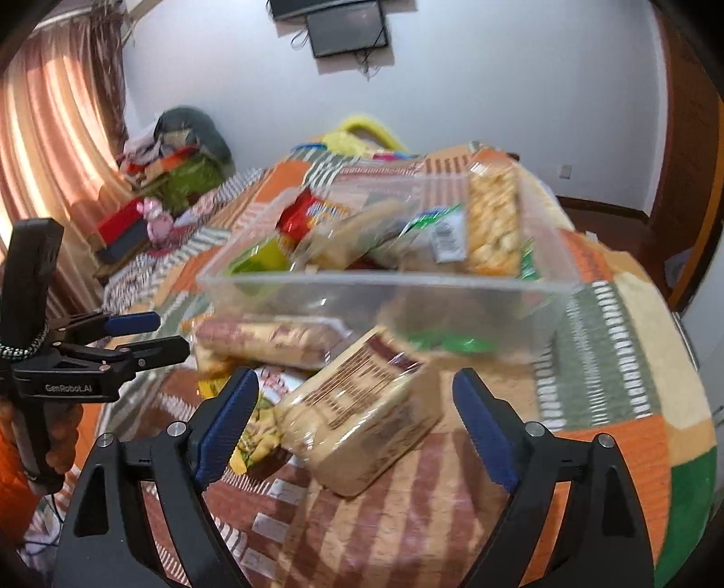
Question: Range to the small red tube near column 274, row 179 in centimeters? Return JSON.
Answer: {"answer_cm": null}

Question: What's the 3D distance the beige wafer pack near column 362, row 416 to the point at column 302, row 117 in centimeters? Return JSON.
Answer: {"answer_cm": 166.3}

